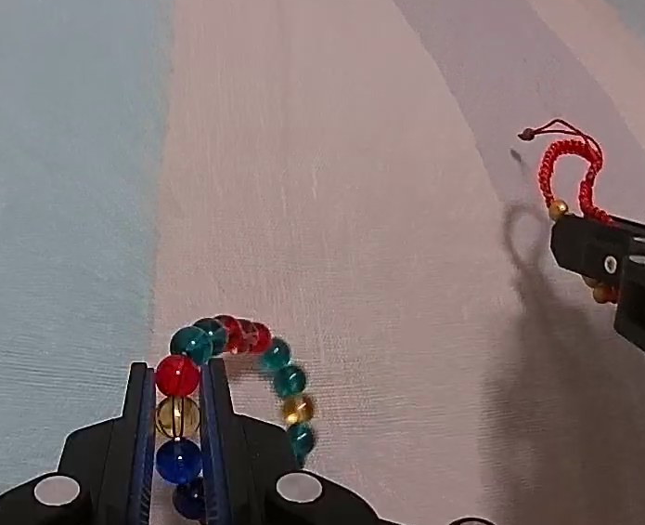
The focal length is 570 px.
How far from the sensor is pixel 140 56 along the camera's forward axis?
261 mm

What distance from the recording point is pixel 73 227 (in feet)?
0.621

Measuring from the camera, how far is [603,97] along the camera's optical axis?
359 mm

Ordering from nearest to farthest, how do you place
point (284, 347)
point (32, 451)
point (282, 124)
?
point (32, 451)
point (284, 347)
point (282, 124)

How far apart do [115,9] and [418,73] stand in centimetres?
17.5

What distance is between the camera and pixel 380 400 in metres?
0.182

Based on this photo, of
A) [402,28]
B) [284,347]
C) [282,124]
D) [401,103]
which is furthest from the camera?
[402,28]

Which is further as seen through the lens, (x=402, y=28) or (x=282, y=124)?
(x=402, y=28)

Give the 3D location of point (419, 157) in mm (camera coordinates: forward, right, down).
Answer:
(258, 46, -47)

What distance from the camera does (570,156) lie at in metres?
0.295

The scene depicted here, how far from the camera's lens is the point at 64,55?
250mm

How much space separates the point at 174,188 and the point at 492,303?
13.2 cm

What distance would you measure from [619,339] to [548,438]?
6.6cm

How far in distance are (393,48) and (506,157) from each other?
9.7 cm

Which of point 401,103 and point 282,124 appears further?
point 401,103

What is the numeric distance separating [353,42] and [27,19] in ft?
0.608

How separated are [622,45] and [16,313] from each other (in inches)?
20.34

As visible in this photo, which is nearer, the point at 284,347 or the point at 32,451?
the point at 32,451

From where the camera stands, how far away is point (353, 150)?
0.819 feet

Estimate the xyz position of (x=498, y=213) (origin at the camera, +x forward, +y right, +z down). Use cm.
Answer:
(24.8, 8.0, -2.1)

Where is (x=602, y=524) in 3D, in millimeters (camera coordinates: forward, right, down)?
(175, 108, 92)

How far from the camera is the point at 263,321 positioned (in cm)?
18.7

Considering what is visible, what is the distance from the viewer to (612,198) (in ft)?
0.931
